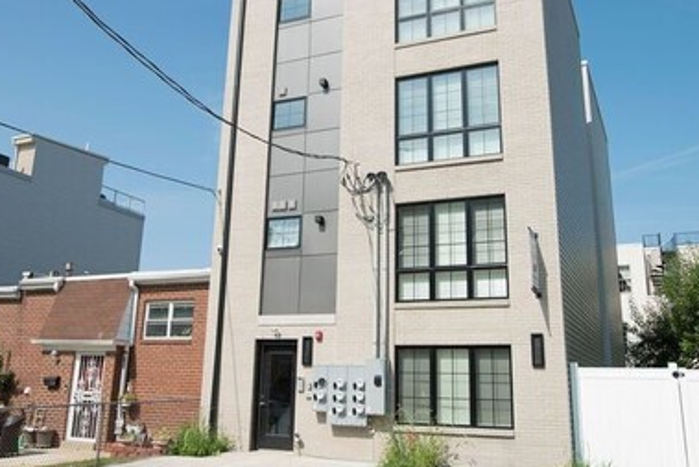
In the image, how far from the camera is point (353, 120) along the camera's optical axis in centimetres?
1604

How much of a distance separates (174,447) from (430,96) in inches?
399

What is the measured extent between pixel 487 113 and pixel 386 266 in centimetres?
419

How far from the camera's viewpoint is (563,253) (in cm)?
1436

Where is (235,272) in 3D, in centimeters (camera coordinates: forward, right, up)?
(1658, -290, -95)

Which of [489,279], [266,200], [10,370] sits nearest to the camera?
[489,279]

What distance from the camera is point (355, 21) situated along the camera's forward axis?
16.6m

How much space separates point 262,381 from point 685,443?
8956 millimetres

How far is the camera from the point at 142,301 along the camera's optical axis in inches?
712

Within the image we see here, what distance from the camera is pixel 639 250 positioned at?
43.0 metres

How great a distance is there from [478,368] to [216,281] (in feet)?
22.6

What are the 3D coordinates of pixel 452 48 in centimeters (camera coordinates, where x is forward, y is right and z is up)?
(1539, 248, 445)

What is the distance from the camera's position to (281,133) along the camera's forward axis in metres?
17.0

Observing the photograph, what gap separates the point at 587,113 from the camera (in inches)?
929

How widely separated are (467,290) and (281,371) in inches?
194

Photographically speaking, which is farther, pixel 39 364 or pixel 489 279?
pixel 39 364

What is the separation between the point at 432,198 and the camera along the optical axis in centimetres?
1478

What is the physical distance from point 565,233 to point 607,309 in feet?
32.3

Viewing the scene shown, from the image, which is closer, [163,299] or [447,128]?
[447,128]

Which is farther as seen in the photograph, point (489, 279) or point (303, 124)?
point (303, 124)

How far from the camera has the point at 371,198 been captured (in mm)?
15361

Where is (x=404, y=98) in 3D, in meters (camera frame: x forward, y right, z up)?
(15.76, 1.35, 3.32)

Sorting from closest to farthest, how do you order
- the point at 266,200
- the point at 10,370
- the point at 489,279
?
the point at 489,279, the point at 266,200, the point at 10,370
